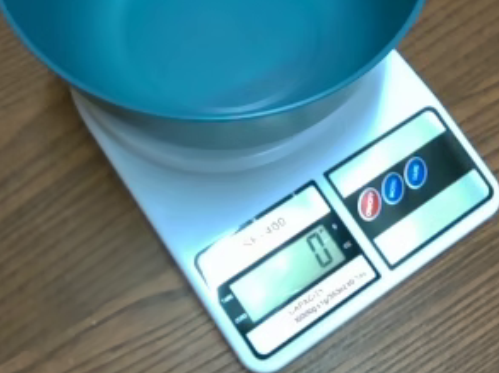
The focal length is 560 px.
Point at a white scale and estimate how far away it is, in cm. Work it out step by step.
Position in the image: (298, 222)
Edge pixels: (163, 240), (415, 75)
Span in pixels = √((415 − 163)² + (240 − 75)²) = 301 px
Physical span ≈ 15.0 cm
Distance = focal length × physical span / span in pixels = 560 × 15.0 / 301 = 27.9 cm
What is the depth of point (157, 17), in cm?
26.3
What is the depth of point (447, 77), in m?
0.31
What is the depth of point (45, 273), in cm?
26.3
